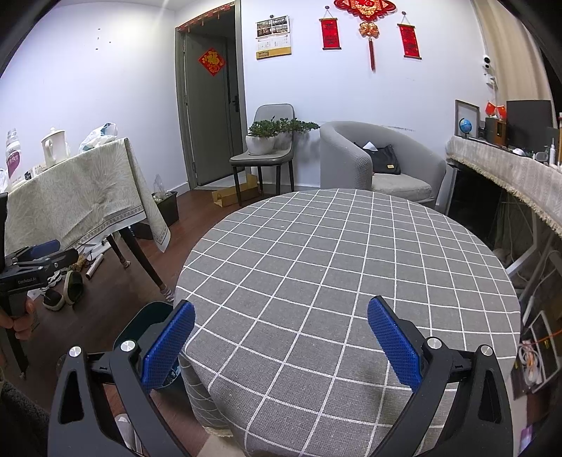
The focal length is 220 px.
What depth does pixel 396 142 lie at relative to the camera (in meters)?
1.247

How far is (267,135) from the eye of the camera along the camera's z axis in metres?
1.361

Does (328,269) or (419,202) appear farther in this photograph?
(419,202)

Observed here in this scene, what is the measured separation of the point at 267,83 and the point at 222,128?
3.767ft

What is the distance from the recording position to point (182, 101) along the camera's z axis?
1886mm

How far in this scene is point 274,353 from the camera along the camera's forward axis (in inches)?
6.18

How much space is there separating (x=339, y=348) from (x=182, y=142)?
8.402 feet

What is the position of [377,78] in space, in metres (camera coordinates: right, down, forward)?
(0.722, -1.184, 1.172)

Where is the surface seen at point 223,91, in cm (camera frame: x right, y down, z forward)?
(-72.1, -185.2, 222.6)

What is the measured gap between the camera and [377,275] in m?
0.230

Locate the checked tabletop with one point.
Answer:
[344,266]

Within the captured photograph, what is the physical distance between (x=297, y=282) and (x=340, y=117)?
1624 mm

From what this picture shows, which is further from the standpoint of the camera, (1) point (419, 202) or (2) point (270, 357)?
(1) point (419, 202)

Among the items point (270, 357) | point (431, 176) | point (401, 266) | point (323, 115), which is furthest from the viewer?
point (323, 115)

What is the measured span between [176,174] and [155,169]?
31.4 centimetres

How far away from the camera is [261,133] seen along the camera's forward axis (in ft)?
4.382

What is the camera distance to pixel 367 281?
0.224m

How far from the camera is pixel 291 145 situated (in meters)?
1.555
